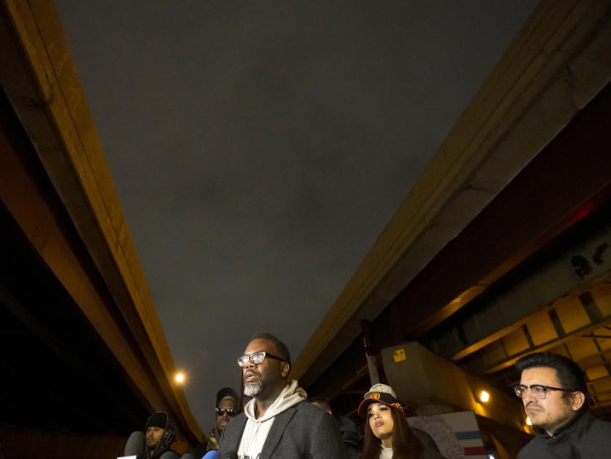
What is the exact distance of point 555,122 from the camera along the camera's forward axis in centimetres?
598

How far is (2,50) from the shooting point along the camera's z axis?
3.63m

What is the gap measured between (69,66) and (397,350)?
9996 mm

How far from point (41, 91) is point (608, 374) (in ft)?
64.5

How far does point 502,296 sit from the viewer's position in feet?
32.3

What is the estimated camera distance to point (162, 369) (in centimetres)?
1360

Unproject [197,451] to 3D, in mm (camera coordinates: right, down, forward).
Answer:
(-1759, 3603, 5528)

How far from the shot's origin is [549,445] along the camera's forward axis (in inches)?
109

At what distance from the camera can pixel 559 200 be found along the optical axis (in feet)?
20.9

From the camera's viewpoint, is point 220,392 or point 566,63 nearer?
point 566,63

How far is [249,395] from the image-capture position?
2.61 metres

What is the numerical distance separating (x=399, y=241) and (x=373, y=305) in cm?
335

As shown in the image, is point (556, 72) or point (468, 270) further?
point (468, 270)

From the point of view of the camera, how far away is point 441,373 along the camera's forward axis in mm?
10512

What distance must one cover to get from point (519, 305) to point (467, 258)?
2.21m

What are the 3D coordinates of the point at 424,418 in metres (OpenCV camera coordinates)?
(2.88, 4.62, 8.72)

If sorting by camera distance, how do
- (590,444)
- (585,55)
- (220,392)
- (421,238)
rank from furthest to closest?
(421,238), (220,392), (585,55), (590,444)

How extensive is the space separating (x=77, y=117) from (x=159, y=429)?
4259 millimetres

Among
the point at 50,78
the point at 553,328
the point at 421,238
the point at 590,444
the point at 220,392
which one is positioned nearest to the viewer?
the point at 590,444

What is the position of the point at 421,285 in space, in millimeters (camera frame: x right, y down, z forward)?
(3118, 1544, 9855)

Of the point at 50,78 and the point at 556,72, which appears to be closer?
the point at 50,78

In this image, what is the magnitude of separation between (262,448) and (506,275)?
860cm

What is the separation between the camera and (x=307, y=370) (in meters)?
16.5
